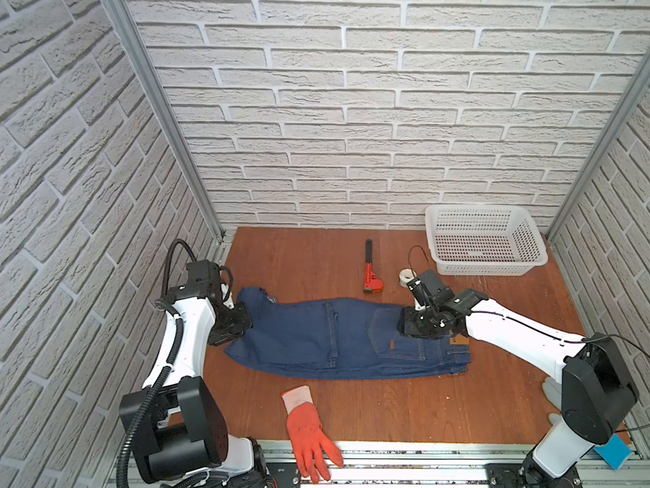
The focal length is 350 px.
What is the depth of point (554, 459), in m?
0.62
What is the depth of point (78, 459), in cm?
66.6
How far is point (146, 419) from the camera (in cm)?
41.6
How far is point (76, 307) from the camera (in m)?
0.66
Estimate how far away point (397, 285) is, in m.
1.10
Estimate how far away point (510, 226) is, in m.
1.23
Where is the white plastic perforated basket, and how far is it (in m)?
(501, 239), 1.240 m
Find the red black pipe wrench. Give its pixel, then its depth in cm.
(372, 284), 109.1 cm
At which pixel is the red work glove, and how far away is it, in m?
(312, 447), 0.783 m
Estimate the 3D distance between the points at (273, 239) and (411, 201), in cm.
49.8
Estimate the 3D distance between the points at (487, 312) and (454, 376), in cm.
38.4
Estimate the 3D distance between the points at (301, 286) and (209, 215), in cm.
40.8
